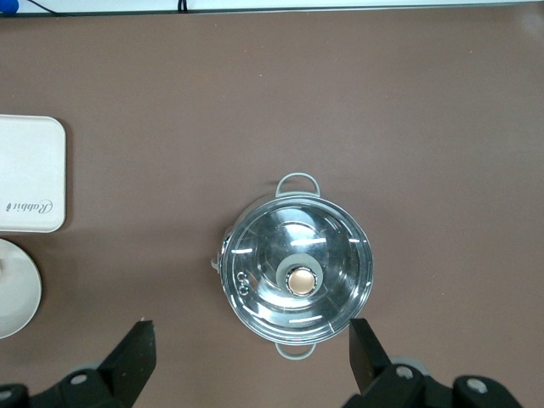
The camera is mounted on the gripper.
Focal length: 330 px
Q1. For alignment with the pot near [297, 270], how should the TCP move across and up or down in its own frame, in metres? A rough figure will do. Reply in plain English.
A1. To center the pot near [297, 270] on the tool axis, the gripper moves 0.05 m to the right and 0.07 m down.

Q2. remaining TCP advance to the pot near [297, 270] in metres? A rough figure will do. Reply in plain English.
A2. The approach depth from the fingertips to the pot near [297, 270] is about 0.30 m.

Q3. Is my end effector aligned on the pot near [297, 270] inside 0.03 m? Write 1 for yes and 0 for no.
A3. 0

